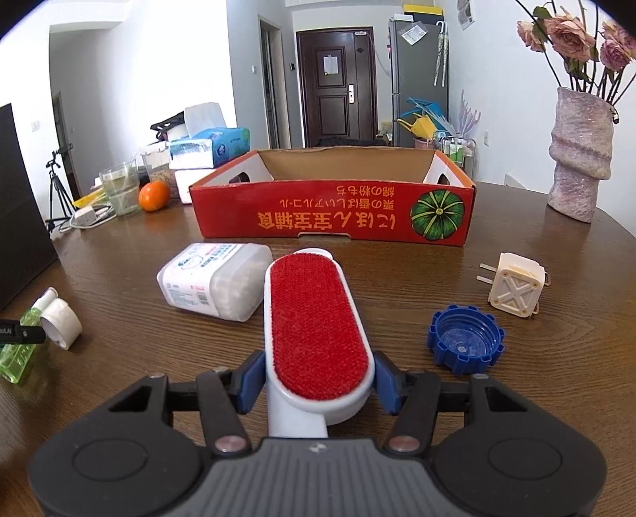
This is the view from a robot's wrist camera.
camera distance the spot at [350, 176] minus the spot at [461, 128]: -143.5cm
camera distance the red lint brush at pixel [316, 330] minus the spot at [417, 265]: -14.1cm
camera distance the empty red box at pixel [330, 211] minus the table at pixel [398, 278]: 4.6cm
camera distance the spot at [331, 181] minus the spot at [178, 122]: -18.4cm
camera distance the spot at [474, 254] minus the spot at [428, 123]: -180.8cm
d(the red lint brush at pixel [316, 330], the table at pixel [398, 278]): 14.6cm
